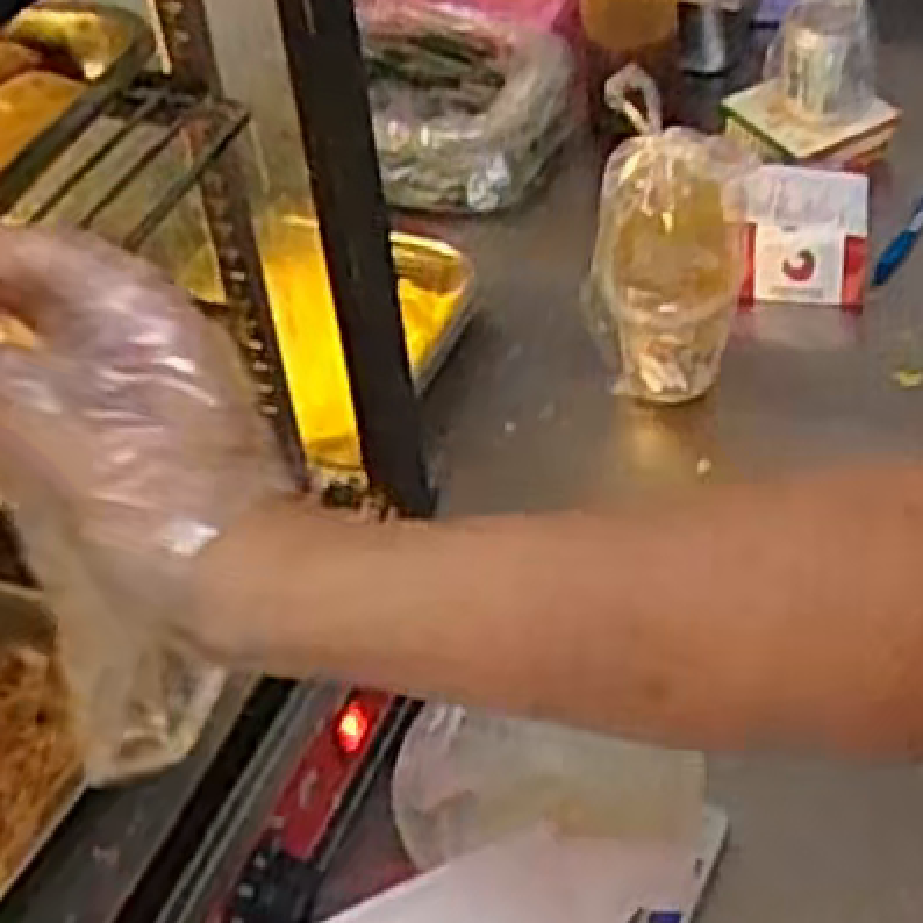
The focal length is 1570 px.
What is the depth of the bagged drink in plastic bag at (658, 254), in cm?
104.3
